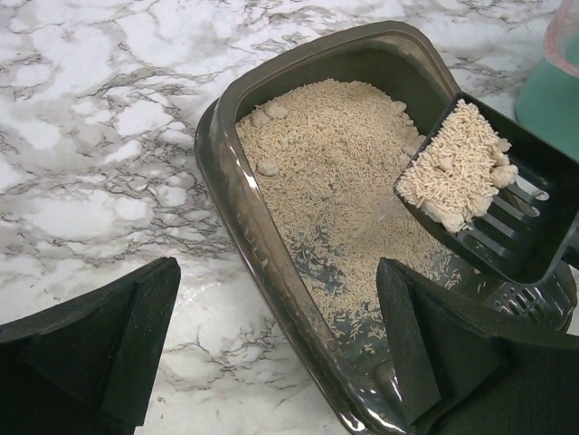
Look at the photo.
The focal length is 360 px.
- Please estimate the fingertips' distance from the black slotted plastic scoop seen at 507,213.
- 18.1 cm
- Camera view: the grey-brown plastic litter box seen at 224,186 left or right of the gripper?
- Left
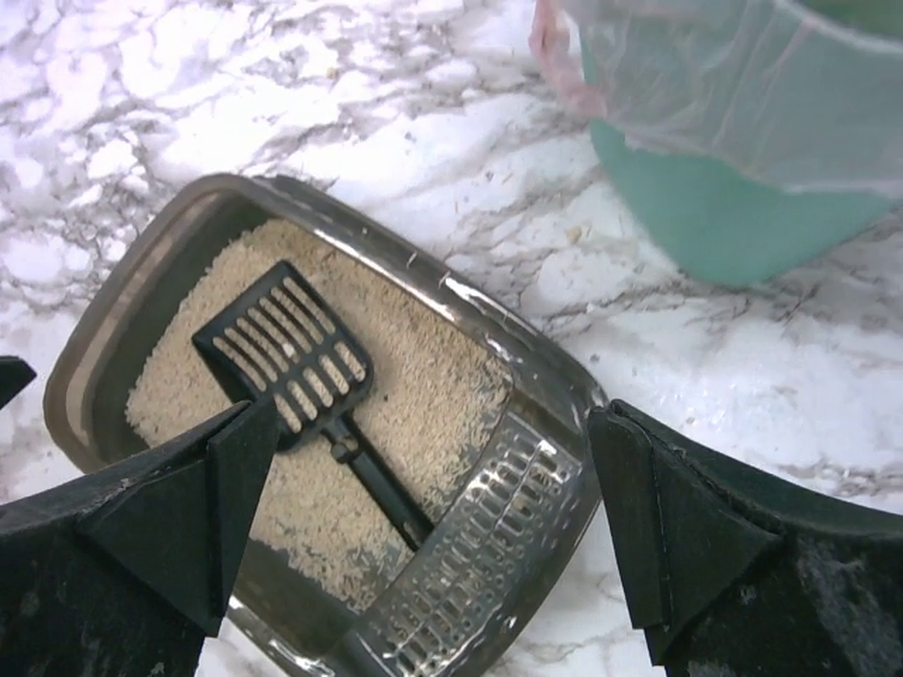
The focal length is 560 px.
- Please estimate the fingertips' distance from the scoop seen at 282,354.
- 28.8 cm
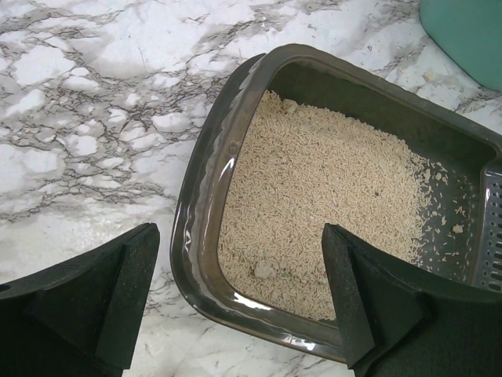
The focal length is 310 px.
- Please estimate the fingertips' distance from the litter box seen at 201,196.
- 8.4 cm
